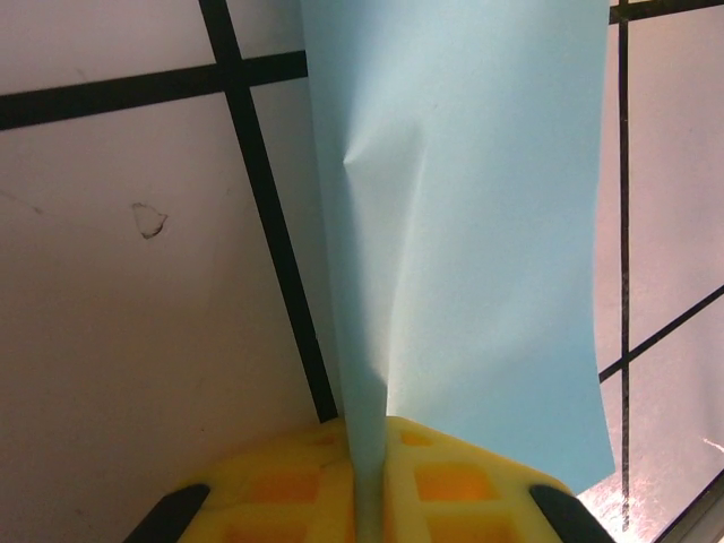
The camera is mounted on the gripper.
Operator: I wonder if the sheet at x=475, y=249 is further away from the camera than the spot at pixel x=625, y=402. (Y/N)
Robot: N
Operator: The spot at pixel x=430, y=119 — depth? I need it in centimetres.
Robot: Roughly 8.6 cm from the viewpoint.
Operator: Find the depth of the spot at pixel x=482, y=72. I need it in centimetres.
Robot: 9.0 cm from the camera.
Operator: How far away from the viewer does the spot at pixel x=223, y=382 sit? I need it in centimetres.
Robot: The spot at pixel x=223, y=382 sits about 7.6 cm away.
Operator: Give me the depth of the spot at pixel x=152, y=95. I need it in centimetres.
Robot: Roughly 6.2 cm from the viewpoint.
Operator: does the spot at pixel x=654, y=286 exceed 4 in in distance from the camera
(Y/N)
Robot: Y
